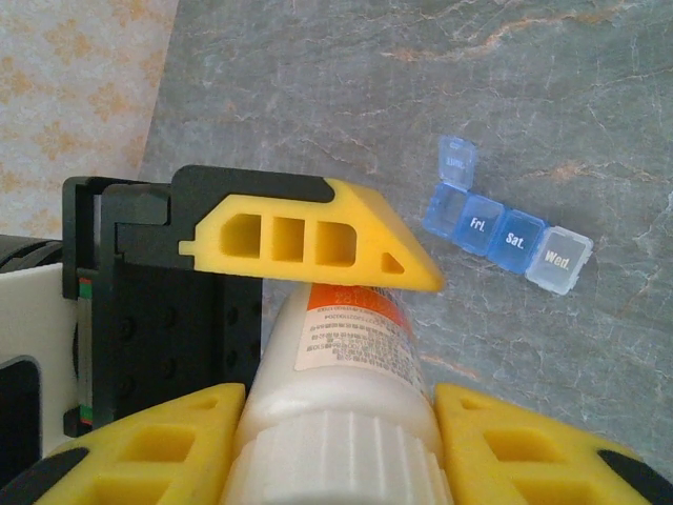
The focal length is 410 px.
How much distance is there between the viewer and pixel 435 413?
86 millimetres

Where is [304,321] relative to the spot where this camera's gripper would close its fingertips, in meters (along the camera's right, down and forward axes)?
(-0.009, -0.018, 0.006)

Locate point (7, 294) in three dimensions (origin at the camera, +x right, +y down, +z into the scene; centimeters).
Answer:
(-8.4, 1.1, 10.2)

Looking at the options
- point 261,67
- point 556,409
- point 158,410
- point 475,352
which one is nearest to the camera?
point 158,410

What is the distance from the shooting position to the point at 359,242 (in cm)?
10.2

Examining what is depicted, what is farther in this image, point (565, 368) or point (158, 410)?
point (565, 368)

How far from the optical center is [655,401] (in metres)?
0.255

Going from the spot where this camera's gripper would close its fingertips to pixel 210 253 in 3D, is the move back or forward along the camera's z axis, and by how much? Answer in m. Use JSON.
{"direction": "forward", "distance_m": 0.018}

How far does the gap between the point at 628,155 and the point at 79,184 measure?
0.966 ft

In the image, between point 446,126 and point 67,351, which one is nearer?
point 67,351

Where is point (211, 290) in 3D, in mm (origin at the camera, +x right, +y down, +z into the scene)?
(-47, 15, 151)

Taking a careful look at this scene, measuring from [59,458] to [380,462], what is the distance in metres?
0.048

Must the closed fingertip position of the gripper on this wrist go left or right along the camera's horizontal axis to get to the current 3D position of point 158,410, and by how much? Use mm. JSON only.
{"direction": "left", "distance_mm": 34}

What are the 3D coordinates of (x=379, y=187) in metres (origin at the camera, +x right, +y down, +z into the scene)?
(0.035, -0.055, 0.371)

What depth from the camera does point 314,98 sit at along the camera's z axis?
16.25 inches

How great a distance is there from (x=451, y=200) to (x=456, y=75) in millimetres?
101

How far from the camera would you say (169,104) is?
0.579 metres

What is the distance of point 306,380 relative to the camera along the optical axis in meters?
0.077

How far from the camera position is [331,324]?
95 millimetres

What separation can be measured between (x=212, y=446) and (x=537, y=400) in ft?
0.964

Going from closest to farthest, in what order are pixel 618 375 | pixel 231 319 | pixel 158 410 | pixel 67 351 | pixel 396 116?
pixel 158 410 → pixel 67 351 → pixel 231 319 → pixel 618 375 → pixel 396 116

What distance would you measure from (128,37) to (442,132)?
0.522 metres

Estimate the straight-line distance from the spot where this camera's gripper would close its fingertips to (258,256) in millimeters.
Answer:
45

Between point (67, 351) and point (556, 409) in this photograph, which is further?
point (556, 409)

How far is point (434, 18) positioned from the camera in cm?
32.9

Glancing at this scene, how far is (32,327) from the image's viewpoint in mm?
109

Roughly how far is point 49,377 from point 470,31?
0.337m
